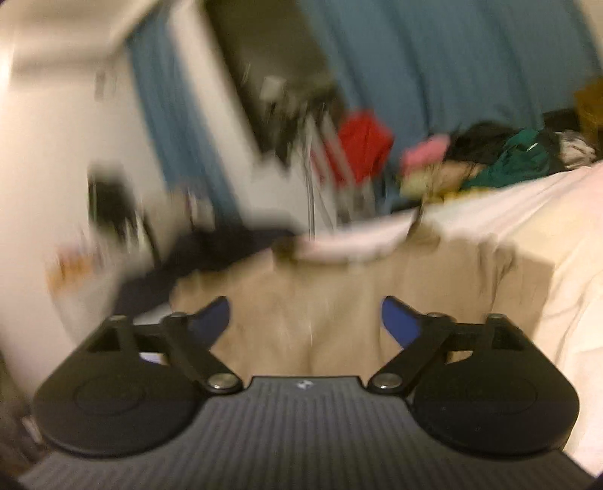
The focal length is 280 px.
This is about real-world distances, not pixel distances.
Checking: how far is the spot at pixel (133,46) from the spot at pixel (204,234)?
7.2 feet
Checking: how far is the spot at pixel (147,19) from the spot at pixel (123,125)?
3.0 feet
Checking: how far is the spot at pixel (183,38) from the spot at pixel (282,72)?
2.8 feet
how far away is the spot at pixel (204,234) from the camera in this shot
1.8 feet
